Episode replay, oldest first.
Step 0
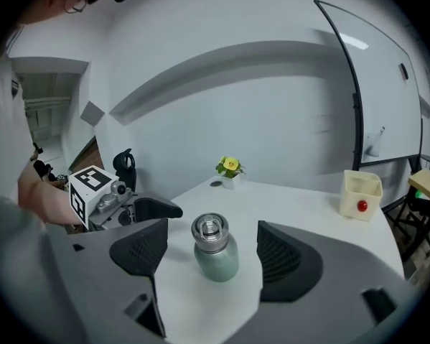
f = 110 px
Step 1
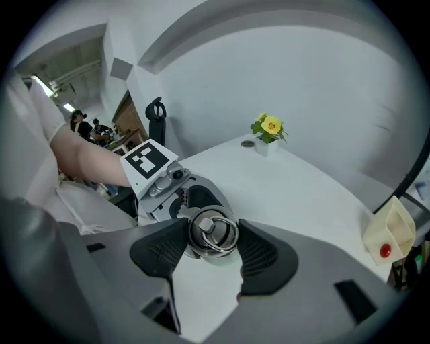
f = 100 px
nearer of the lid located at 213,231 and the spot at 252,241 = the spot at 252,241
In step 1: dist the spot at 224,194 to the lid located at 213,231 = 20.5 cm
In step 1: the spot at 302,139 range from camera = 46.6 cm
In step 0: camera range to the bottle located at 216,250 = 13.4 cm
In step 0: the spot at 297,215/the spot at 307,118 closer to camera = the spot at 297,215
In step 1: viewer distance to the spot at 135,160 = 13.3 cm
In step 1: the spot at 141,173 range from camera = 13.1 cm
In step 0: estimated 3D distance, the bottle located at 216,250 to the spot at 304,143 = 80.7 cm
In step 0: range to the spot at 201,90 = 62.5 cm
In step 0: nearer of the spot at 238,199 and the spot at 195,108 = the spot at 238,199
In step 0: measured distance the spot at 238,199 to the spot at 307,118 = 68.2 cm
